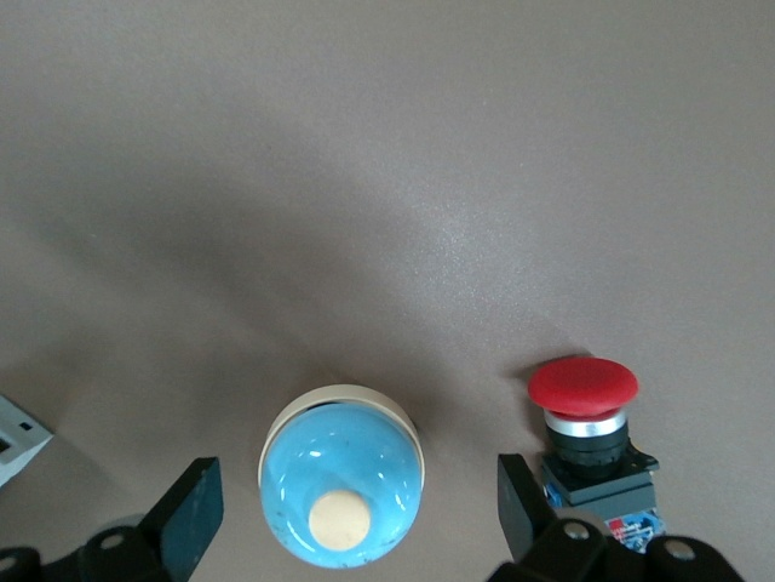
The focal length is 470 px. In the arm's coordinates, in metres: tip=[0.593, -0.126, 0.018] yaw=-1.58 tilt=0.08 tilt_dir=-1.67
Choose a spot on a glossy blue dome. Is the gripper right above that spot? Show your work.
Glossy blue dome: at (337, 448)
Spot straight below the gripper: (359, 463)
Error right in the picture ≈ -0.007 m
Error up in the picture ≈ 0.009 m
Picture right, in the arm's axes = (cos(yaw), sin(yaw)) = (cos(-1.58), sin(-1.58)) = (-0.009, -1.000)
Picture up, in the arm's axes = (-sin(yaw), cos(yaw)) = (1.000, -0.009)
Move = error right × picture right + error up × picture up = -0.007 × (-0.009, -1.000) + 0.009 × (1.000, -0.009) = (0.009, 0.007) m
Target = tip + move = (0.593, -0.126) + (0.009, 0.007) = (0.602, -0.119) m
Distance to move = √(0.009² + 0.007²) = 0.011 m
Lined up (within 0.02 m)? 0.011 < 0.02, so yes
